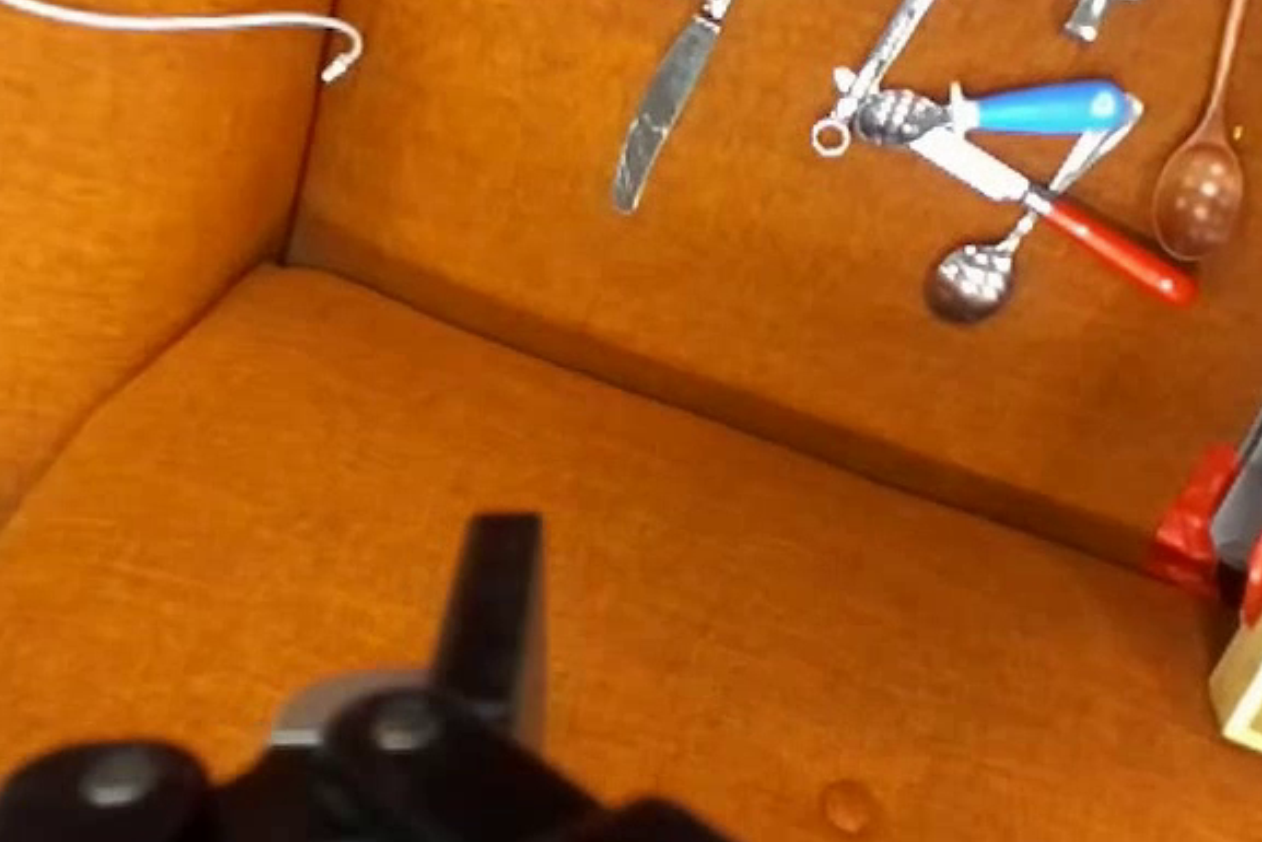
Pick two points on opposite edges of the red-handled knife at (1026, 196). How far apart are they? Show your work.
True size ≈ 16.6 cm
Opposite edges: (922, 133), (1193, 298)
Size in the image = √((1193 − 922)² + (298 − 133)²) = 317 px
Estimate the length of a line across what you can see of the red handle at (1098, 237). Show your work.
True size ≈ 9.9 cm
Opposite edges: (1036, 196), (1193, 299)
Size in the image = √((1193 − 1036)² + (299 − 196)²) = 188 px
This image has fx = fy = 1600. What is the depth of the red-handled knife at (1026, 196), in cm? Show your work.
Depth = focal length × true size / size in the image = 1600 × 16.6 / 317 = 83.8 cm
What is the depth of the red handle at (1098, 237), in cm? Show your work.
Depth = focal length × true size / size in the image = 1600 × 9.9 / 188 = 84.3 cm
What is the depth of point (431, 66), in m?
0.864
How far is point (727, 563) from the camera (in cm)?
79.7
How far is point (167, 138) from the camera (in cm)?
77.9
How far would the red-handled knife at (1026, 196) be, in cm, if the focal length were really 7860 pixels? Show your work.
Depth = focal length × true size / size in the image = 7860 × 16.6 / 317 = 411.6 cm
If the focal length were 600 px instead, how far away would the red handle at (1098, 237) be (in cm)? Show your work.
Depth = focal length × true size / size in the image = 600 × 9.9 / 188 = 31.6 cm
